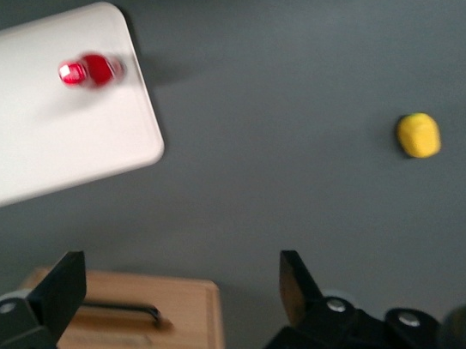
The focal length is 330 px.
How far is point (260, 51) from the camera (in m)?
0.537
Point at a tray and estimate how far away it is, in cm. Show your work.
Pixel: (24, 134)
Edges: (12, 28), (58, 189)
Size in the image = sqrt((58 - 12)^2 + (189 - 28)^2) = 167 px
Physical size ≈ 27.4 cm
Depth = focal length * physical size / size in the image = 330 * 27.4 / 167 = 54.1 cm
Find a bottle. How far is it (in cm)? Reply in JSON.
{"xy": [91, 71], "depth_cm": 38.5}
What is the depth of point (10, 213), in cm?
58.7
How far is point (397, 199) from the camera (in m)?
0.609
